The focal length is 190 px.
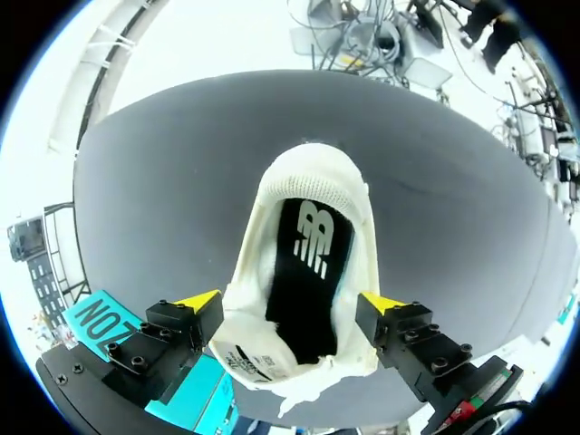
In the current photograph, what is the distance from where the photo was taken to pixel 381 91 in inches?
5.97

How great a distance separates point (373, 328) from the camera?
0.078 m

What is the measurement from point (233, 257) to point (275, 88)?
192 millimetres

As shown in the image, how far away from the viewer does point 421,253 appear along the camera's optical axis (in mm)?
173

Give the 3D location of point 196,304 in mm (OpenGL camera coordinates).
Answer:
(-46, -40, -79)

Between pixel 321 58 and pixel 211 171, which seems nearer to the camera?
pixel 211 171

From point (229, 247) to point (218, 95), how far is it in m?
0.179

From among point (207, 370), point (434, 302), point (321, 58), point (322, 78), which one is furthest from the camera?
point (321, 58)

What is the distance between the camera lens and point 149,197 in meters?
0.211

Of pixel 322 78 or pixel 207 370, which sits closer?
pixel 322 78

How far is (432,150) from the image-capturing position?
0.154 metres

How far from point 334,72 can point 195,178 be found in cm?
19.5

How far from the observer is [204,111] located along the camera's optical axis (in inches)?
7.14

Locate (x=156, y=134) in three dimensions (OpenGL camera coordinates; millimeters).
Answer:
(-185, 121, -195)

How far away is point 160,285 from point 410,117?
1.302ft

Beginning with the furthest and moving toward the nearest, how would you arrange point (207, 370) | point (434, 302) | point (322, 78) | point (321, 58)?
point (321, 58), point (207, 370), point (434, 302), point (322, 78)

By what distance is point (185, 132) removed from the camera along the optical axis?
189 millimetres

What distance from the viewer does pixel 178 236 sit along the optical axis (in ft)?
0.696

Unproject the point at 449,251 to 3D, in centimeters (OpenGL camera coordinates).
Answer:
(18.7, -3.5, -16.7)

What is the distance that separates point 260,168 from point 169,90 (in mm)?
195

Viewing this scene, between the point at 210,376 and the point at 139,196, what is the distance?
0.297 meters

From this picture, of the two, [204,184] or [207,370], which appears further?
[207,370]

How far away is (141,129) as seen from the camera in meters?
0.198
